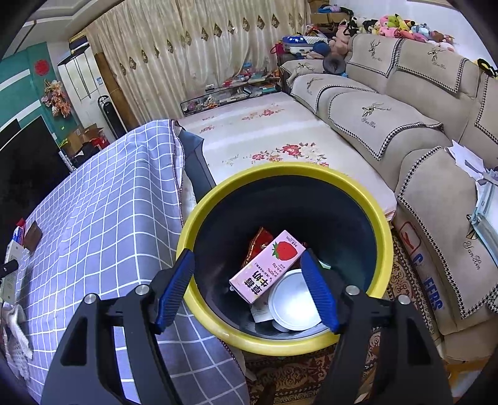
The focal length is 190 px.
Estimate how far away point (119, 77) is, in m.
1.75
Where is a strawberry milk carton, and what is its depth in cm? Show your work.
Location: (268, 265)
Edge pixels: (257, 254), (279, 279)
Apparent size = √((279 - 257)² + (279 - 254)²) = 33 px
True size ≈ 4.9 cm
Distance from the camera = focal length · true size / apparent size = 190 · 4.9 / 33 = 28.2 cm
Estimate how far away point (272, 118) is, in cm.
147.0
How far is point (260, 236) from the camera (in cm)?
31.4
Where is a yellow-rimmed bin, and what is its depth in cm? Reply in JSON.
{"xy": [386, 249], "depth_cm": 14.5}
